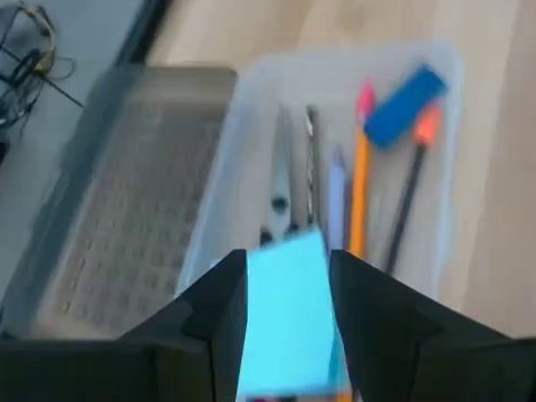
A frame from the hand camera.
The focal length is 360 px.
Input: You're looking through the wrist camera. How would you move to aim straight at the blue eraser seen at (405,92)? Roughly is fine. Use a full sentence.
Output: Aligning the claw with the blue eraser seen at (405,92) in the tool frame takes 8cm right and 5cm up.
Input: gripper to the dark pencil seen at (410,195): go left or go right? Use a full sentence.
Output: Aligning the TCP with the dark pencil seen at (410,195) requires a shift to the right.
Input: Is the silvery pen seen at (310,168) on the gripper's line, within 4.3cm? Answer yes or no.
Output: yes
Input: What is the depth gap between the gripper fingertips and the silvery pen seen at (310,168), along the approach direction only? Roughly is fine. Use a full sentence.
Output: Looking down the gripper's axis, the fingertips are behind the silvery pen seen at (310,168) by 13cm.
